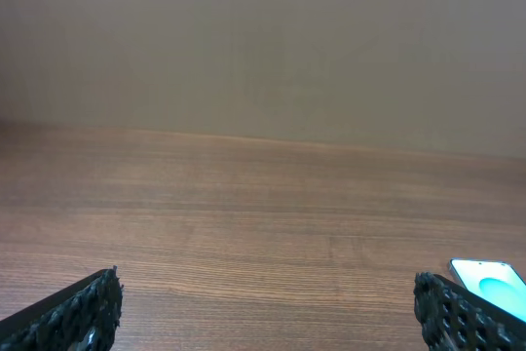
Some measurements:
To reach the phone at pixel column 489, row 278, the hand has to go right.
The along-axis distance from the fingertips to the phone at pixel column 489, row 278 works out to 7.2 inches.
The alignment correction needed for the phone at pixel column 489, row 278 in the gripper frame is 9.1 inches right and 6.8 inches down.
